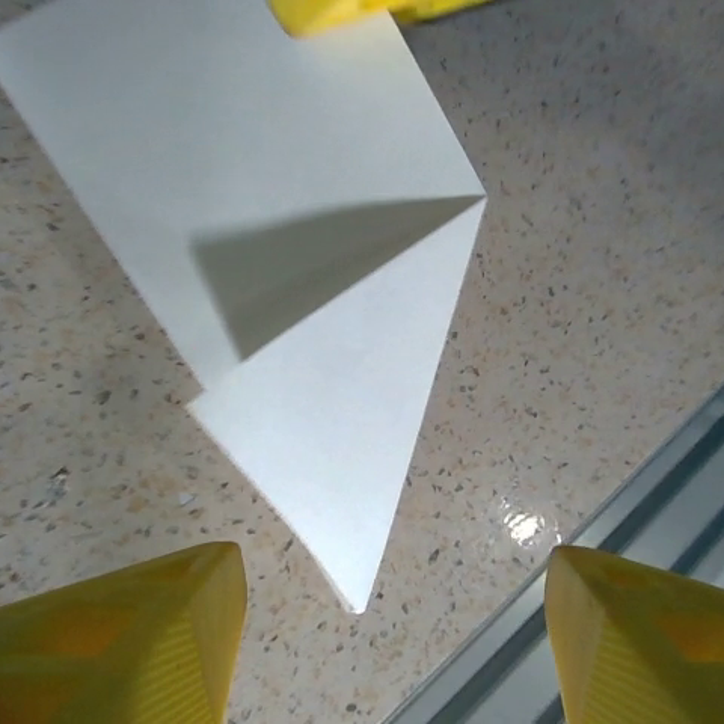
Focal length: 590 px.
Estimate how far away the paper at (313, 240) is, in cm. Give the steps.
Physical size ≈ 9.4 cm
Edges: (166, 328), (462, 153)
Size in the image = √((462 - 166)² + (328 - 153)²) = 344 px
Depth = focal length × physical size / size in the image = 590 × 9.4 / 344 = 16.1 cm
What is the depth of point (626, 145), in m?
0.256
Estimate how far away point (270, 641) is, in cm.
18.1
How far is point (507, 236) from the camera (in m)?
0.228
